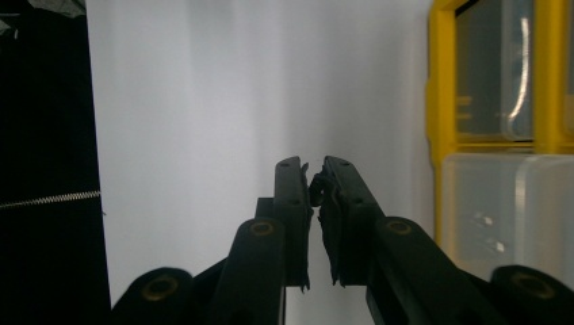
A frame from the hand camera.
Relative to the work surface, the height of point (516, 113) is 10.1 cm.
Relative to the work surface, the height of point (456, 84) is 2.6 cm.
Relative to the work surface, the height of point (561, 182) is 12.5 cm.
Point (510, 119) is 9.7 cm above the work surface.
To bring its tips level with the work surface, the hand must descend 16.9 cm.
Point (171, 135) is 0.0 cm above the work surface.
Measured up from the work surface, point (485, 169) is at 6.3 cm.
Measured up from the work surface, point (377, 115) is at 0.0 cm.
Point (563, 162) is 13.0 cm above the work surface.
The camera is 27.8 cm above the work surface.
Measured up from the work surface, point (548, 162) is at 12.1 cm.
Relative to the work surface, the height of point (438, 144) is 1.8 cm.
